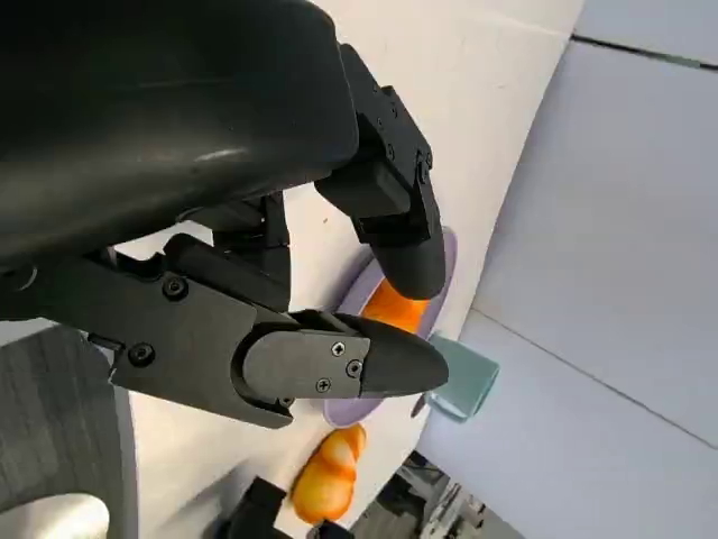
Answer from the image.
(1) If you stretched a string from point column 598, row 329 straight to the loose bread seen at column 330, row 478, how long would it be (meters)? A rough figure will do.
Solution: 0.40 metres
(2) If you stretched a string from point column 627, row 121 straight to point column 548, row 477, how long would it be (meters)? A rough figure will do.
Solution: 0.55 metres
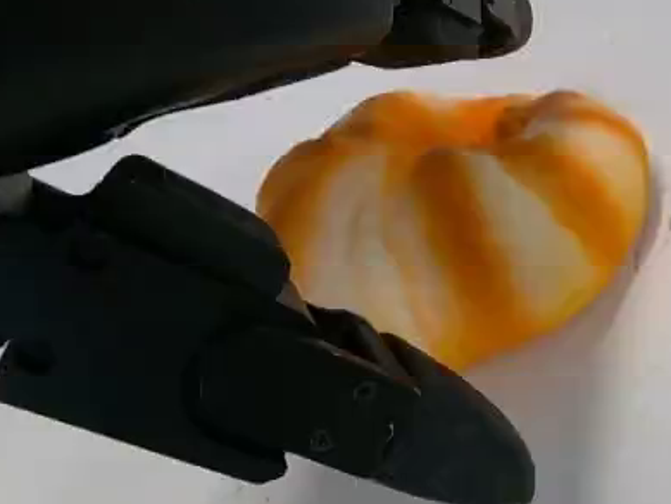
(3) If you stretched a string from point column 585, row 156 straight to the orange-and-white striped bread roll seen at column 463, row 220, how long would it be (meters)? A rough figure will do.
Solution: 0.04 metres
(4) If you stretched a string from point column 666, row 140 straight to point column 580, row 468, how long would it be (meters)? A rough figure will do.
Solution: 0.10 metres
